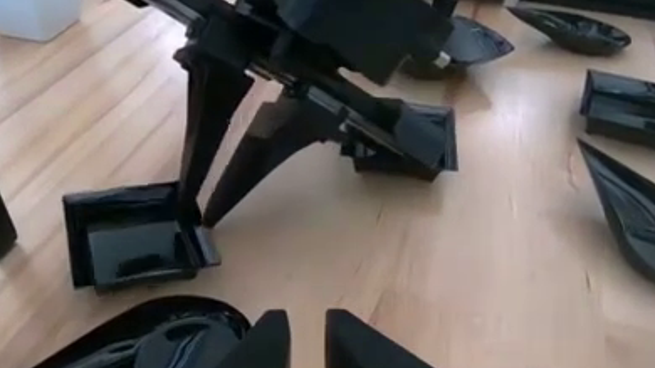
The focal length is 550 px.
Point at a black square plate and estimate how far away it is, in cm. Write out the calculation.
Location: (138, 236)
Edge pixels: (69, 244), (201, 228)
Apparent size = √((201 − 69)² + (244 − 228)²) = 133 px
Real size ≈ 6.1 cm
Depth = focal length × real size / apparent size = 550 × 6.1 / 133 = 25.2 cm
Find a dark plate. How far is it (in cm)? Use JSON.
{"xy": [637, 111], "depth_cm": 33.5}
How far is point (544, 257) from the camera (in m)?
0.26
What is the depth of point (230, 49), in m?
0.23
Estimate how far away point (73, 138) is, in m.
0.33
